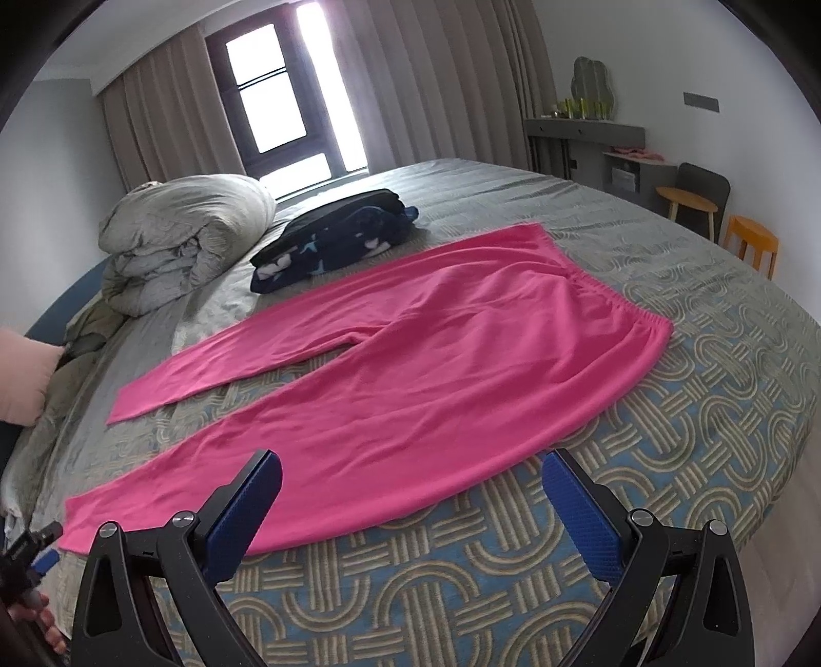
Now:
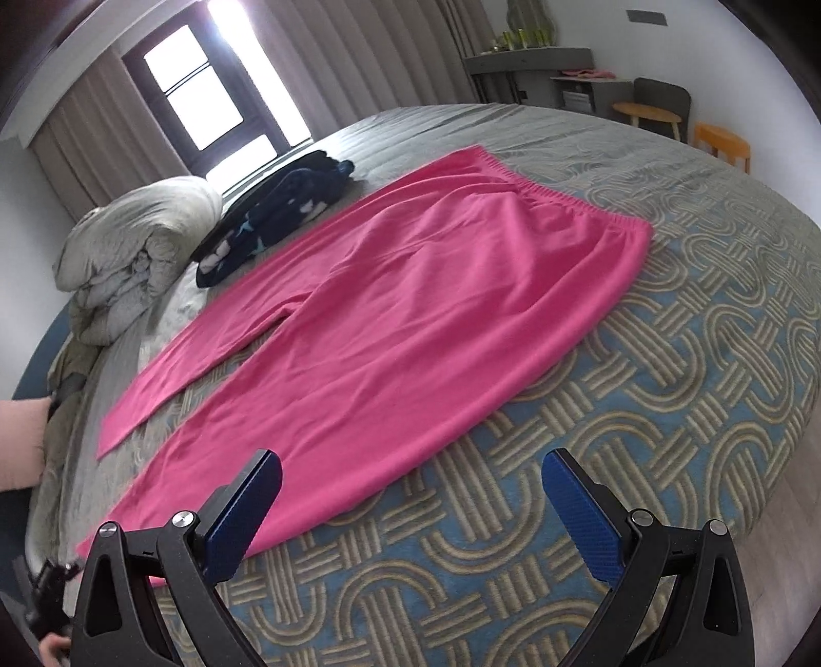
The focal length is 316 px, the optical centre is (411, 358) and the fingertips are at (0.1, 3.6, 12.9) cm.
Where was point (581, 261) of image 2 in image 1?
[613, 348]
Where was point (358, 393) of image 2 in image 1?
[420, 424]
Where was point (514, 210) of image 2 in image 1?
[564, 294]
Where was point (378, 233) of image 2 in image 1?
[444, 288]
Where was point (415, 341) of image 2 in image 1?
[473, 391]
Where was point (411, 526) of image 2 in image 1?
[457, 535]
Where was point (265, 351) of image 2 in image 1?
[328, 370]
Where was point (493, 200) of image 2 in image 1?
[547, 281]
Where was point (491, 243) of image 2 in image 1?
[542, 320]
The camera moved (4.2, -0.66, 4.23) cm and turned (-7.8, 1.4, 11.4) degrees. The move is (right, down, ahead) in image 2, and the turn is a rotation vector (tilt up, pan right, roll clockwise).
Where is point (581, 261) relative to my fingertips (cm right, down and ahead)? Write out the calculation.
In image 1: (613, 348)
Lens distortion: too large to triangulate
Depth ≈ 18.8 cm
Right of the camera ≈ 11.8 cm
Down from the camera ≈ -6.7 cm
Offset = (right, down, depth) − fingertips = (11.8, -6.7, 18.8) − (0.1, 3.6, 12.9) = (11.7, -10.3, 5.9) cm
Would the fingertips close on that exact spot? no
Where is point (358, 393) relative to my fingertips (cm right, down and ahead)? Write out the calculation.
In image 1: (420, 424)
Lens distortion: small
Corrected for the turn = (420, 424) rotated by (7.8, -1.4, -11.4) degrees = (421, 378)
Shift in x = 421 − 358 = 63 px
Pixels from centre = 421 − 411 = 10 px
Depth = (focal length × move right − pixels from centre × move ahead) ÷ shift = (316 × 4.2 − 10 × 4.23) ÷ 63 = (1327.2 − 42.3) ÷ 63 = 1284.9 ÷ 63 = 20.4 cm
Right of the camera = (x − centre x) × depth ÷ focal length = (358 − 411) × 20.4 ÷ 316 = -3.4 cm
Down from the camera = (y − centre y) × depth ÷ focal length = (393 − 358) × 20.4 ÷ 316 = 2.3 cm
Offset = (right, down, depth) − fingertips = (-3.4, 2.3, 20.4) − (0.1, 3.6, 12.9) = (-3.5, -1.3, 7.5) cm
Would the fingertips close on that exact spot? no
